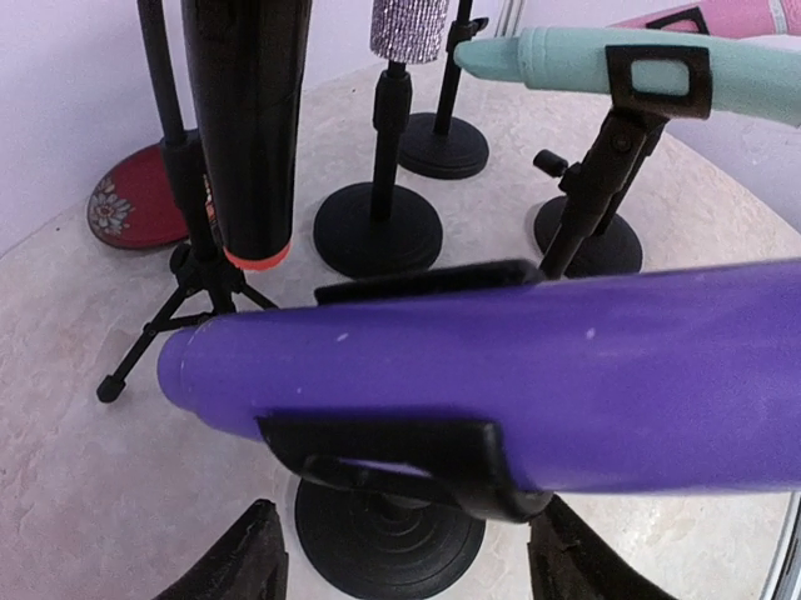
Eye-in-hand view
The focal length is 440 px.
Which direction of camera yaw, left or right, would bring the pink microphone located at 735,19 closer to the middle of the image?
Answer:
Right.
Seen from in front of a backlit sign showing this photo, does the teal microphone located at 563,59 appear to the right or left of the pink microphone located at 735,19?
Answer:
Left.
